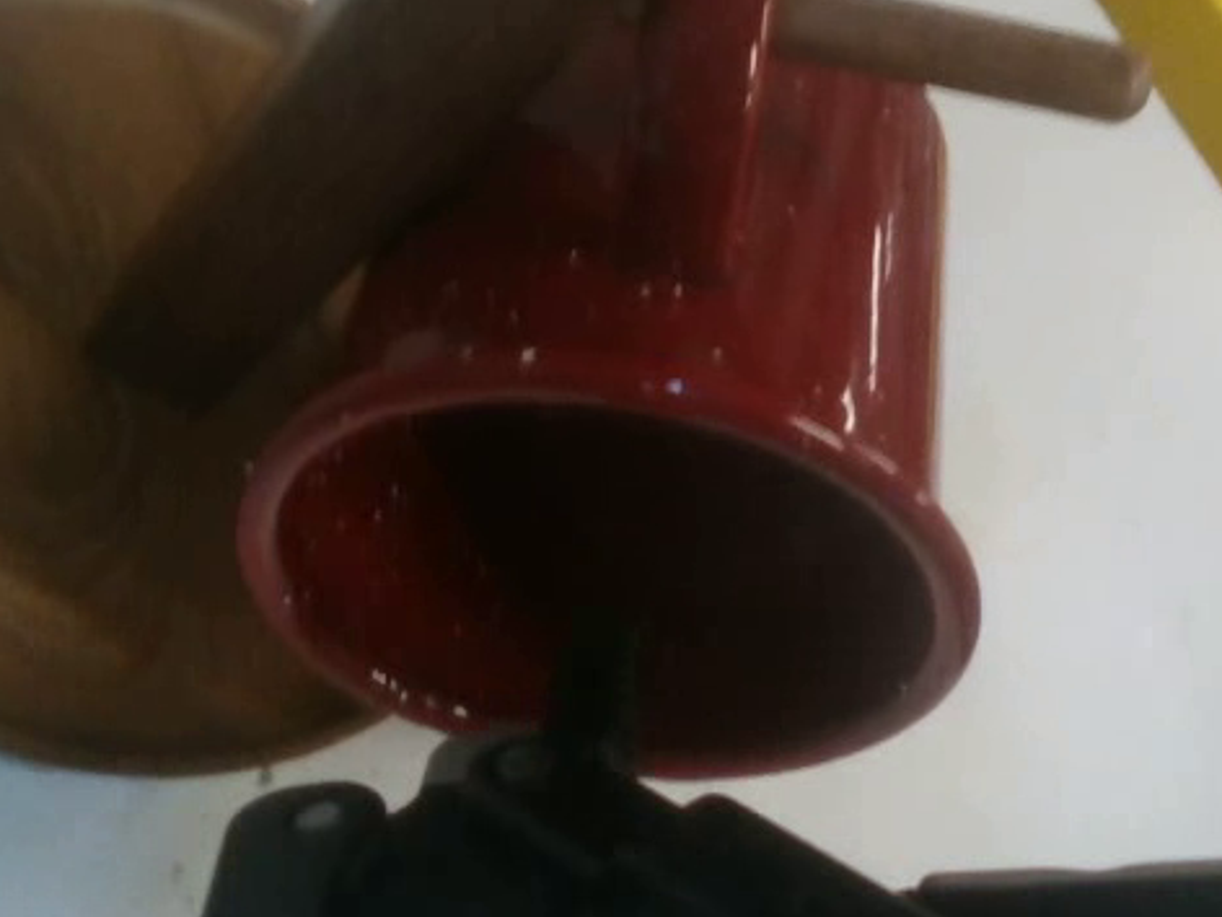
How much jaw opening does the red mug require? -> It's about 11.4 cm across.
